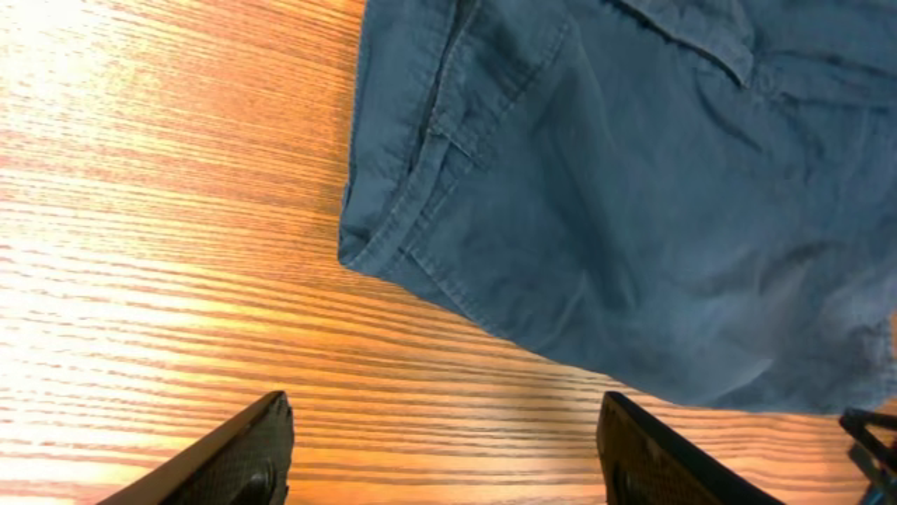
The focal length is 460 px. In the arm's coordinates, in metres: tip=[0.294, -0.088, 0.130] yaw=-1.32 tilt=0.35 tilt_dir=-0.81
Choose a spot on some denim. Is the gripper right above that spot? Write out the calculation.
Denim: pixel (621, 188)
Where the gripper would land: (364, 253)
Offset right in the image ≈ 0.136 m
Offset up in the image ≈ 0.026 m
Image right, in the arm's axes = (cos(yaw), sin(yaw)) = (cos(-1.32), sin(-1.32)) = (0.248, -0.969)
Image up, in the arm's axes = (-sin(yaw), cos(yaw)) = (0.969, 0.248)
Move = offset right × image right + offset up × image up = 0.136 × (0.248, -0.969) + 0.026 × (0.969, 0.248) = (0.059, -0.125) m
Goal = tip + move = (0.294, -0.088) + (0.059, -0.125) = (0.353, -0.213) m
Length of the move = √(0.059² + (-0.125)²) = 0.138 m
Lined up (within 0.02 m)? 0.138 ≥ 0.02, so no
